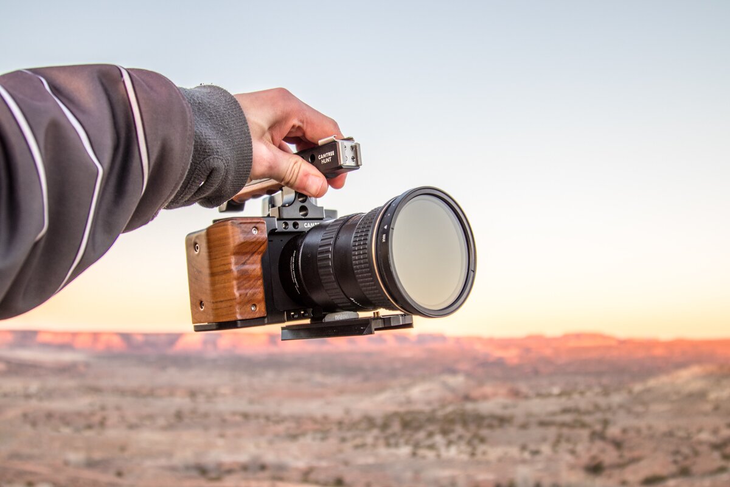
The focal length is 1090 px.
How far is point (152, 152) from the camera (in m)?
0.578
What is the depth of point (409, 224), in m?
0.766
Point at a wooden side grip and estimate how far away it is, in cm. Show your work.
Location: (227, 271)
Edge pixels: (218, 322), (236, 218)
Size in pixels = √((236 − 218)² + (322 − 218)²) = 106 px
True size ≈ 7.6 cm
Depth = focal length × true size ÷ size in pixels = 1090 × 7.6 ÷ 106 = 78.2 cm
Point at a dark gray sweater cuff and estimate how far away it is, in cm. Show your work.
Location: (215, 149)
Edge pixels: (208, 207), (220, 87)
Size in pixels = √((220 − 208)² + (207 − 87)²) = 121 px
True size ≈ 7.4 cm
Depth = focal length × true size ÷ size in pixels = 1090 × 7.4 ÷ 121 = 66.7 cm
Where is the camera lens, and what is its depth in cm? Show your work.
Location: (386, 259)
Edge pixels: (280, 273), (474, 245)
Size in pixels = √((474 − 280)² + (273 − 245)²) = 196 px
True size ≈ 14.0 cm
Depth = focal length × true size ÷ size in pixels = 1090 × 14.0 ÷ 196 = 77.9 cm
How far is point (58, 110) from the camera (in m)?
0.540
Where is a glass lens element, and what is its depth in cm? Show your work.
Location: (428, 252)
Edge pixels: (421, 195), (438, 308)
Size in pixels = √((438 − 421)² + (308 − 195)²) = 114 px
True size ≈ 8.2 cm
Depth = focal length × true size ÷ size in pixels = 1090 × 8.2 ÷ 114 = 78.4 cm
